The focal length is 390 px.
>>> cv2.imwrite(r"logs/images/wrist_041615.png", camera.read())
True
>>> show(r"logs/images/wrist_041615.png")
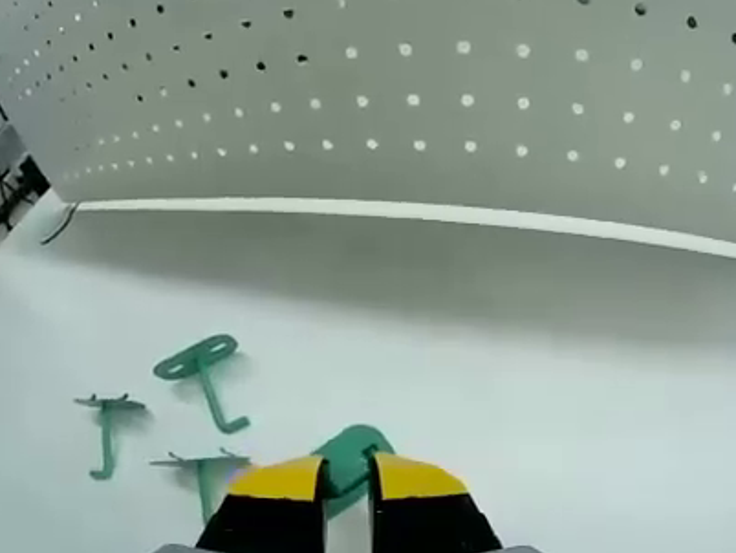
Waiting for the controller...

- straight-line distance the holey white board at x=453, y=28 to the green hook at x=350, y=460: 17.1 centimetres
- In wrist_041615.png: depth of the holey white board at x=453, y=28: 13.4 centimetres
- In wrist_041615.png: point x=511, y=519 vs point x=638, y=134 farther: point x=638, y=134
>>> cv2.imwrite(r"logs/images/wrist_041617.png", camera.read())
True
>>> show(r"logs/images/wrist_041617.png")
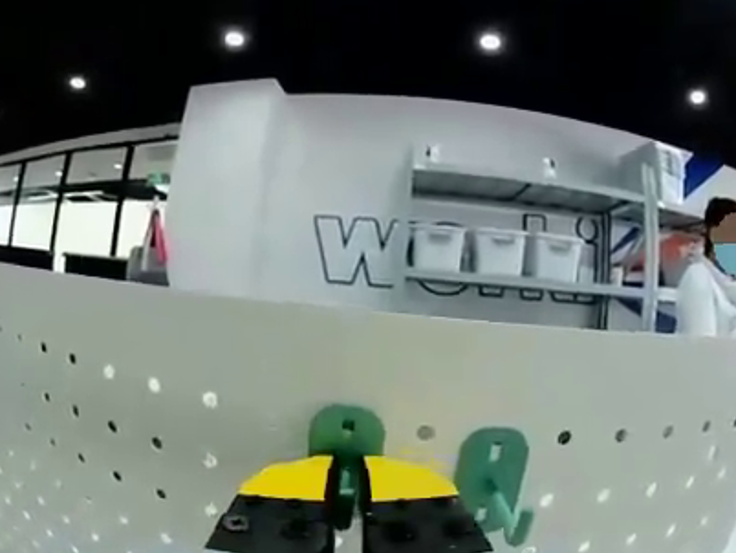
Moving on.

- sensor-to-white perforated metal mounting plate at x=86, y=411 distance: 13.5 centimetres
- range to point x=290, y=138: 267.3 centimetres
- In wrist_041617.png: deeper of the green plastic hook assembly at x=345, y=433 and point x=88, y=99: point x=88, y=99
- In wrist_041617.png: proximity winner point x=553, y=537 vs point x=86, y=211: point x=553, y=537
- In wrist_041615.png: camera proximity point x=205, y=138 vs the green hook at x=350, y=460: the green hook at x=350, y=460
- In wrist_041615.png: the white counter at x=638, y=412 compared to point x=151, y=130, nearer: the white counter at x=638, y=412
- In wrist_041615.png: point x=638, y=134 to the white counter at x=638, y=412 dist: 12.3 centimetres
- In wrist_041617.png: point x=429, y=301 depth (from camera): 253.8 centimetres
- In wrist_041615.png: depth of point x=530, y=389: 14.5 centimetres
